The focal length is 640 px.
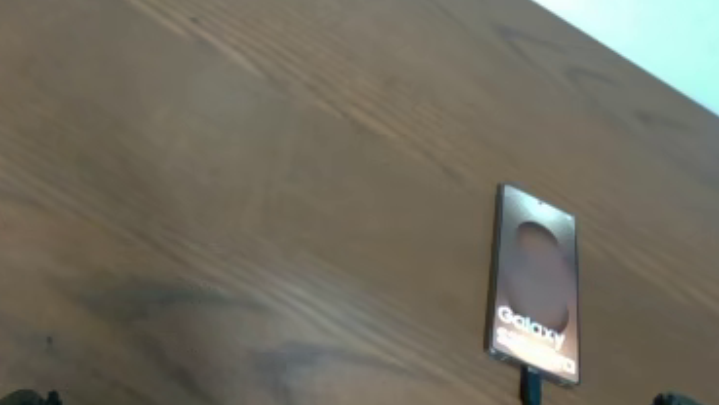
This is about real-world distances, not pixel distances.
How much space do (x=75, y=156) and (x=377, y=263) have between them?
0.678 ft

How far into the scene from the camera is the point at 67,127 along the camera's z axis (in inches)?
15.30

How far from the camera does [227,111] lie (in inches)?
17.80

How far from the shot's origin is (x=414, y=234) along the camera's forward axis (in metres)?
0.472

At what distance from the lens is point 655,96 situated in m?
0.774

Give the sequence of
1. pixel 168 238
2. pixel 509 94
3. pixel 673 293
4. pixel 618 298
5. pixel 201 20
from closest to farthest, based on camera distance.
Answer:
pixel 168 238 < pixel 201 20 < pixel 618 298 < pixel 673 293 < pixel 509 94

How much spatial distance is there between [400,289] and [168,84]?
216mm

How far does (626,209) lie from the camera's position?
2.016 feet

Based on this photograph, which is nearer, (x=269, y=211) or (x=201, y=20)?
(x=269, y=211)

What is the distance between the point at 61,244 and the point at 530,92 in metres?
0.474

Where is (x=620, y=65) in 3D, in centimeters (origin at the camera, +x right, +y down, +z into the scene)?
(31.9, -16.8, 77.5)

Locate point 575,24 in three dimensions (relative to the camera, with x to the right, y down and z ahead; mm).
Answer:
(263, -217, 772)

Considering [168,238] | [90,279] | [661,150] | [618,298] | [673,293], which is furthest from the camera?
[661,150]

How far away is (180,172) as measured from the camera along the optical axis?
1.340 feet

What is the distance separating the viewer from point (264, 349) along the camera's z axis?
0.371 metres

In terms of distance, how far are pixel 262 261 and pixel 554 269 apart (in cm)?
24.7

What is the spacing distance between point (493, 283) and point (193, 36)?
0.293 metres

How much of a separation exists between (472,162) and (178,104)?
0.250 metres

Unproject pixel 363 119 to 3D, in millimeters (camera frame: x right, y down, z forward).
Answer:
(3, -67, 512)

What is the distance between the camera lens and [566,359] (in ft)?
1.524

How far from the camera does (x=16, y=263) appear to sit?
0.334 metres

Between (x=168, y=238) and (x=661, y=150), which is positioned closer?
(x=168, y=238)

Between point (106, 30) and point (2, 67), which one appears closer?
point (2, 67)
